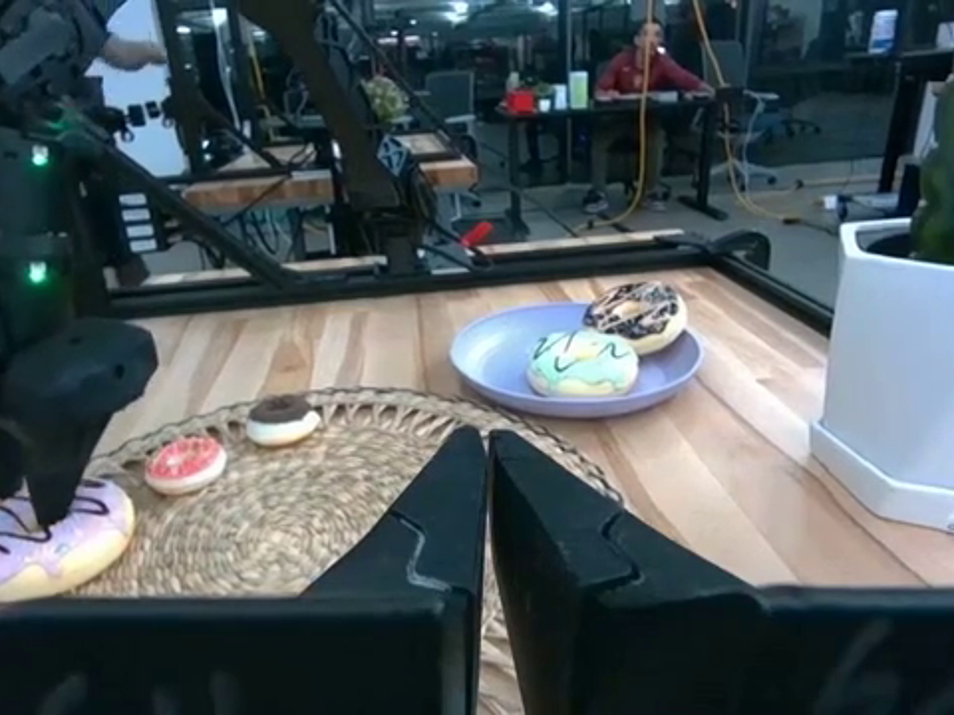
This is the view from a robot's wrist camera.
If a tool sweeps the tiny red donut at column 187, row 465 rightward in the camera image, does the tiny red donut at column 187, row 465 get closer to the white-green donut at column 585, row 364?
Answer:
yes
Reading the image from left to right, which do you come to first, the tiny red donut at column 187, row 465 or the white-green donut at column 585, row 364?
Answer:
the tiny red donut
